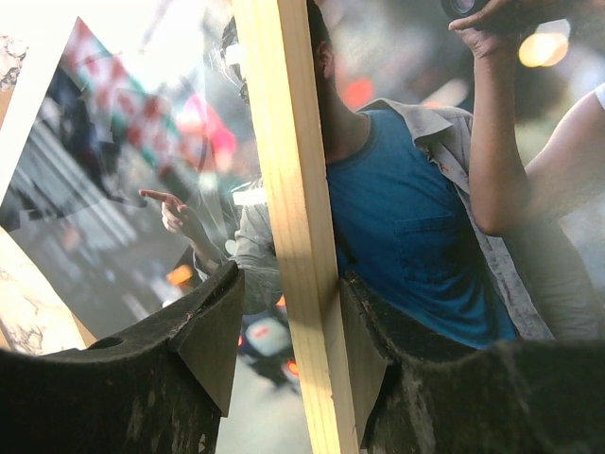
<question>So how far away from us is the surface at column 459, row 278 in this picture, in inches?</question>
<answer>5.2</answer>
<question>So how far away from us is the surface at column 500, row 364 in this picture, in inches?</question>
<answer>1.5</answer>
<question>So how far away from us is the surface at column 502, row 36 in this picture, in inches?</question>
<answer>3.9</answer>
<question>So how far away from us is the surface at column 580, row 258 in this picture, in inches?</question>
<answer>4.5</answer>
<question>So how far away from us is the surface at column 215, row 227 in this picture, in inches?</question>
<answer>6.6</answer>
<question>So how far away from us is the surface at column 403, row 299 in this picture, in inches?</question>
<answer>5.7</answer>
